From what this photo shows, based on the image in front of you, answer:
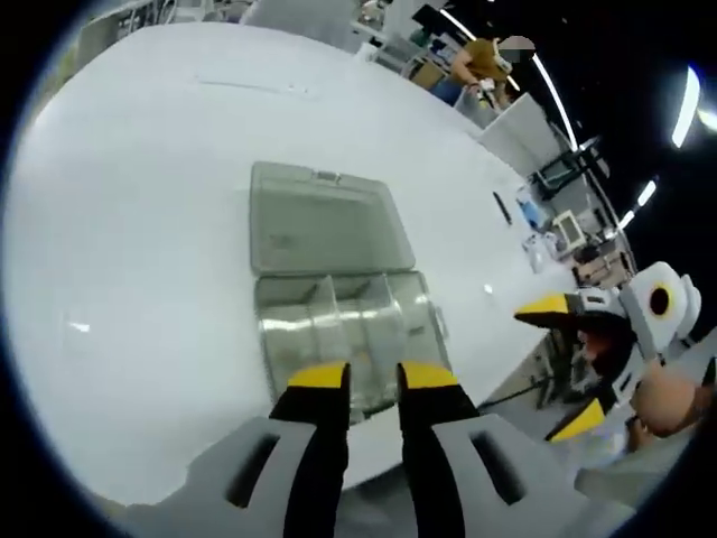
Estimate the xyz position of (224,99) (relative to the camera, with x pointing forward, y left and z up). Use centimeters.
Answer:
(26.2, 23.1, 25.9)

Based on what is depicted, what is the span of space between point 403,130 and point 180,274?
0.54 metres

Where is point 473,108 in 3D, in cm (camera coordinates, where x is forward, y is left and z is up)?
(115.3, -65.0, 94.9)

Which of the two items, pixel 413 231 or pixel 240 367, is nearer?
pixel 240 367

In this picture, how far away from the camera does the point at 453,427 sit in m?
0.06

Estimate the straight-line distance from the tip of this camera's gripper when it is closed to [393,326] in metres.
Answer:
0.07

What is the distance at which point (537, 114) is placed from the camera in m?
0.80

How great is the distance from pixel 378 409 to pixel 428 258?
0.744ft

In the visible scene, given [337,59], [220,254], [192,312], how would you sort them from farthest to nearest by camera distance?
[337,59] → [220,254] → [192,312]

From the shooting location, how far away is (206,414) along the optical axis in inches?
4.80

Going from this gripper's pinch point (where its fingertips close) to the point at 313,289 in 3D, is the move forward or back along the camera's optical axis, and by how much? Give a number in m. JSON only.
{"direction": "forward", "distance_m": 0.076}

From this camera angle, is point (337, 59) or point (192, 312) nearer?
point (192, 312)

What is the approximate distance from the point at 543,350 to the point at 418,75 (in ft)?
14.67

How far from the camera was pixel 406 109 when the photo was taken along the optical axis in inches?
24.27

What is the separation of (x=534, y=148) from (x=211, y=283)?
5.238 feet

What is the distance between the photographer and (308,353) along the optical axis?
0.630 ft

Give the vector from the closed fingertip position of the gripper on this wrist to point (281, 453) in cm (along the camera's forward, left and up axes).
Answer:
(-7.6, 2.3, -0.5)

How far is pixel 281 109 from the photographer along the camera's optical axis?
31.6 cm

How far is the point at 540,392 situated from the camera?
196.5 cm

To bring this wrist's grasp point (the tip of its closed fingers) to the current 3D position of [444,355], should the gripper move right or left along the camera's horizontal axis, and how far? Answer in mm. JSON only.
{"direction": "right", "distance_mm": 76}

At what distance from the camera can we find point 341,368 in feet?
0.34

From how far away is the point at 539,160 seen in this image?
3.892 ft

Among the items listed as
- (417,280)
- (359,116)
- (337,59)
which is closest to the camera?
(417,280)

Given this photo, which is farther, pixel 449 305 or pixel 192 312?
pixel 449 305

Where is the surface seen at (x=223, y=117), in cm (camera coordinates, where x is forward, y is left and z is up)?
(24.7, 20.8, 20.6)

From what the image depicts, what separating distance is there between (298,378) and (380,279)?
0.422 feet

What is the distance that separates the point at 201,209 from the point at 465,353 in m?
0.36
